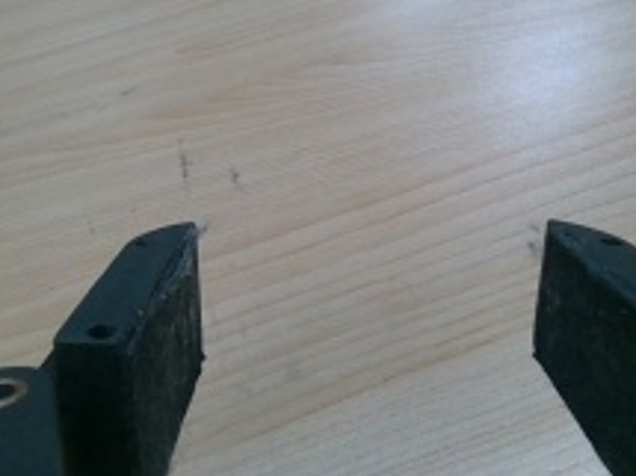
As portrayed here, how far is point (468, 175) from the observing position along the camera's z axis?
257 mm

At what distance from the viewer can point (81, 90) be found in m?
0.342

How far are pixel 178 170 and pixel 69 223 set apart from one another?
2.05 inches

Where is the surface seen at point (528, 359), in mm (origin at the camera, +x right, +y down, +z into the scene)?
(64, 37, 198)

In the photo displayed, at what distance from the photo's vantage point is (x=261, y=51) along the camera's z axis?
1.122 ft

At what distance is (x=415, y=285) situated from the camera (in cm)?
22.4

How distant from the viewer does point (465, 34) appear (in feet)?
1.069

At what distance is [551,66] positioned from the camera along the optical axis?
298mm

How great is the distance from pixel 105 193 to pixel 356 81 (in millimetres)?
130

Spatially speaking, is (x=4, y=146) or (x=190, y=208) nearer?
(x=190, y=208)

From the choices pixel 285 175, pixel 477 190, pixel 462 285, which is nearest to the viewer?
pixel 462 285

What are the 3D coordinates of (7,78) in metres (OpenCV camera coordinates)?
(-0.179, -0.092, 0.363)

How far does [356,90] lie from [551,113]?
89 mm

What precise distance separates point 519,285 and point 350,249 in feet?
0.199

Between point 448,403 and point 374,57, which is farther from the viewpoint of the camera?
point 374,57

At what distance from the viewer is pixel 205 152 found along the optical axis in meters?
0.290

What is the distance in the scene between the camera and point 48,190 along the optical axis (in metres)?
0.288

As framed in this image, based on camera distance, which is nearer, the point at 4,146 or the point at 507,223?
the point at 507,223

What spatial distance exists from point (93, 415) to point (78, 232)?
21.1 centimetres

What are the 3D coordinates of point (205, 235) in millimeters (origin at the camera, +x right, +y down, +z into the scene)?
(-45, -1, 255)

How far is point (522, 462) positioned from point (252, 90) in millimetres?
215

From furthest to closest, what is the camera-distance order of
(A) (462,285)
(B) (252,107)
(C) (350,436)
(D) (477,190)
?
(B) (252,107) → (D) (477,190) → (A) (462,285) → (C) (350,436)

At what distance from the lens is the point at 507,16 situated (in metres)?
0.332
